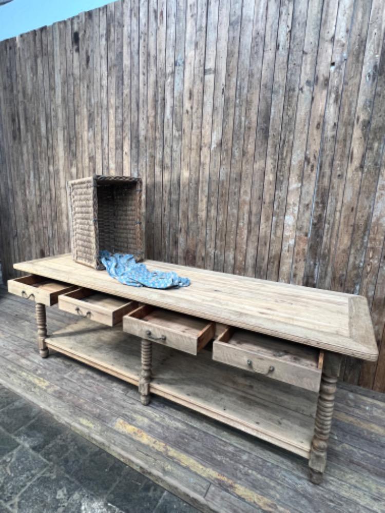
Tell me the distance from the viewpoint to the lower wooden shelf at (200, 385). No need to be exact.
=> 238 cm.
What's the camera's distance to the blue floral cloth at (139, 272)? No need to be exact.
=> 263 cm.
